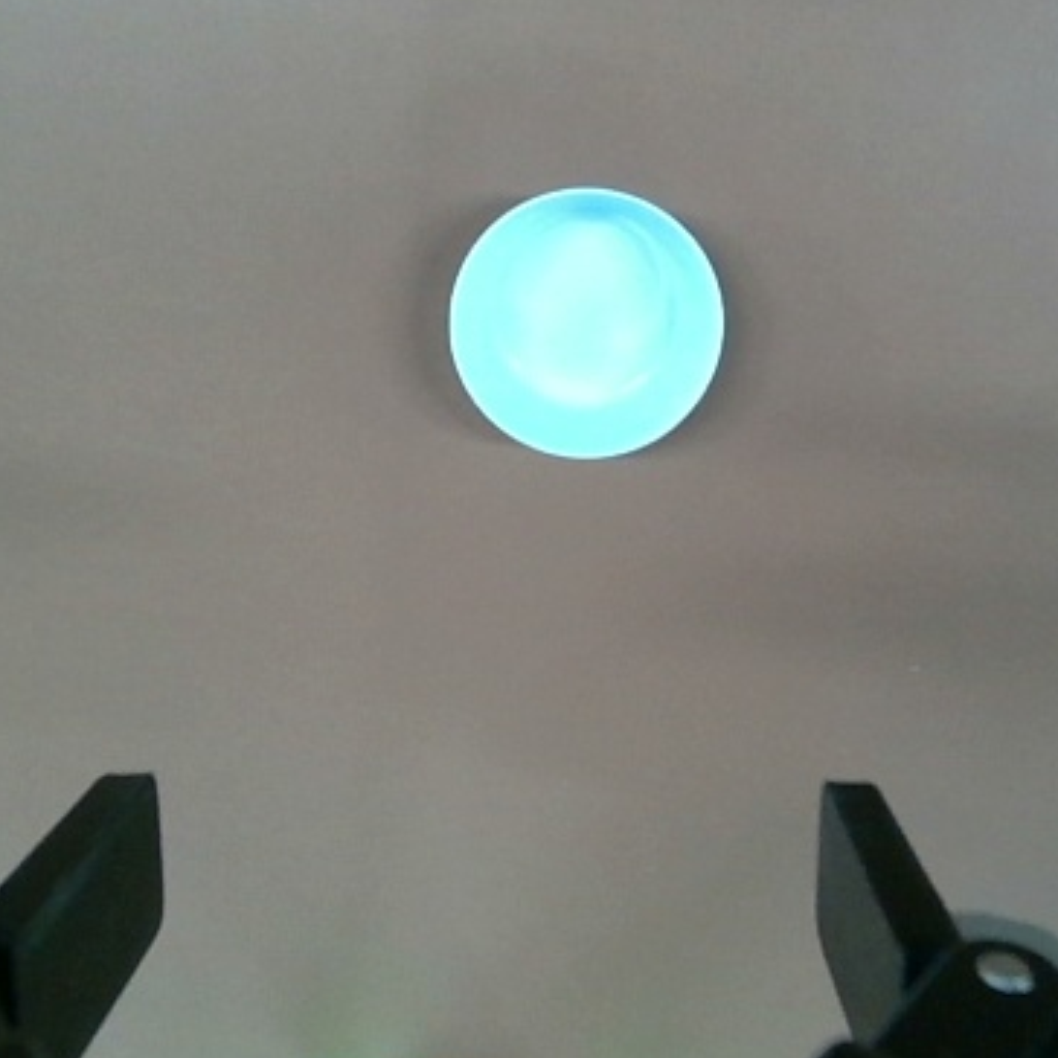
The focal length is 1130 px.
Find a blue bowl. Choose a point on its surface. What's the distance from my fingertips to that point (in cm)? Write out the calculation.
Where the fingertips would meet: pixel (500, 809), depth ≈ 16.4 cm
Blue bowl: pixel (588, 326), depth ≈ 52.5 cm
Ahead = object depth − fingertip depth = 52.5 − 16.4 = 36.1 cm
Right of the fingertips ≈ 1.7 cm
Down from the fingertips ≈ -9.4 cm
Distance = √(ahead² + right² + down²) = √(36.1² + 1.7² + (-9.4)²) = 37.3 cm
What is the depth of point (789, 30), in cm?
49.7
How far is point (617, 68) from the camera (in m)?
0.502
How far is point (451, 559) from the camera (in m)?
0.555
